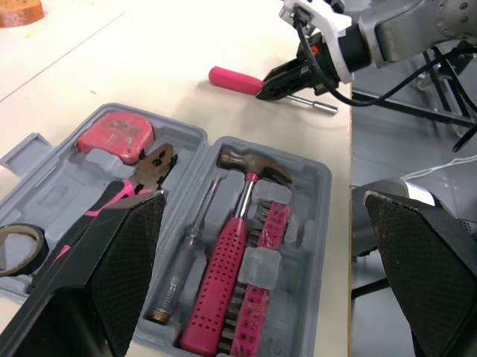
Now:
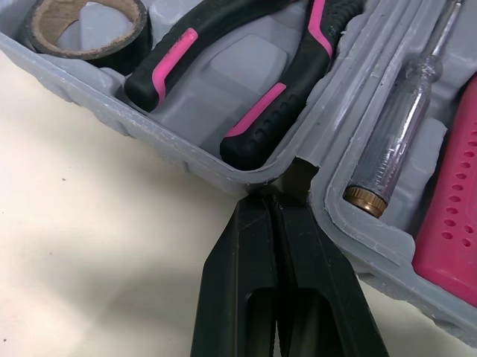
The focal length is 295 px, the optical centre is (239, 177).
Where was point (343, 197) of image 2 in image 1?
[145, 317]
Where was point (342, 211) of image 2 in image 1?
[140, 326]
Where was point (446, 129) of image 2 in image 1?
[205, 263]
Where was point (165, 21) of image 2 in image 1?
[54, 240]
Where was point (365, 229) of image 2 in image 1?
[152, 331]
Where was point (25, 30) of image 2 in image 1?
out of view
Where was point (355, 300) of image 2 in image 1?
on the gripper
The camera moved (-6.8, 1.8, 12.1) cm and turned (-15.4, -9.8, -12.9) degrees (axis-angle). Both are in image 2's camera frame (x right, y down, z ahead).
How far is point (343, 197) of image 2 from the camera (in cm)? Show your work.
In image 1: (145, 317)
Lens distortion: small
Without the rotation = (145, 317) rotated by (15.4, 9.8, 12.9) degrees = (186, 210)
Shift in x = 186 - 343 = -157 px
Pixels from centre = 186 - 239 = -53 px
Depth = (focal length × move right - pixels from centre × move ahead) / shift = (295 × (-6.8) - (-53) × 12.1) / (-157) = (-2006 - (-641.3)) / (-157) = -1364.7 / (-157) = 8.7 cm
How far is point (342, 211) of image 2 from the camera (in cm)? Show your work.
In image 1: (140, 326)
Lens distortion: small
Without the rotation = (140, 326) rotated by (15.4, 9.8, 12.9) degrees = (181, 216)
Shift in x = 181 - 342 = -161 px
Pixels from centre = 181 - 239 = -58 px
Depth = (focal length × move right - pixels from centre × move ahead) / shift = (295 × (-6.8) - (-58) × 12.1) / (-161) = (-2006 - (-701.8)) / (-161) = -1304.2 / (-161) = 8.1 cm
